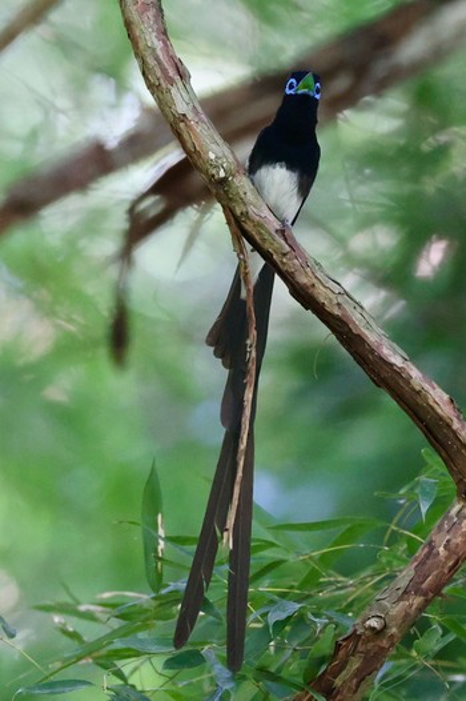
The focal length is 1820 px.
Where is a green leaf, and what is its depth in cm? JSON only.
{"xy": [153, 531], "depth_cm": 125.3}
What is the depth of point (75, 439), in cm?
172.0
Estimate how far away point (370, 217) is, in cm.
160.1
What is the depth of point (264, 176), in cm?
130.9
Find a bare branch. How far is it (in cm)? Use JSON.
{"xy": [250, 367], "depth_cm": 117.0}
